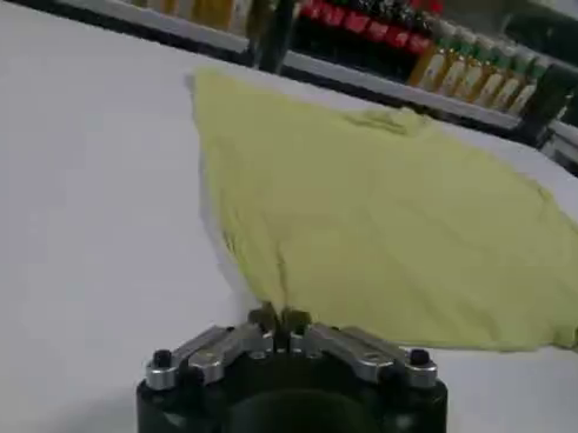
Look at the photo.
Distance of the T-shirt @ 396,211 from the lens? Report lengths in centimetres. about 39.7 cm
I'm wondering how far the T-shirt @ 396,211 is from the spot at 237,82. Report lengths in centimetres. about 27.9 cm
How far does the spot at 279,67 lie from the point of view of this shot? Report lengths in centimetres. about 103.9 cm
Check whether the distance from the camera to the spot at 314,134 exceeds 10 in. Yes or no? yes
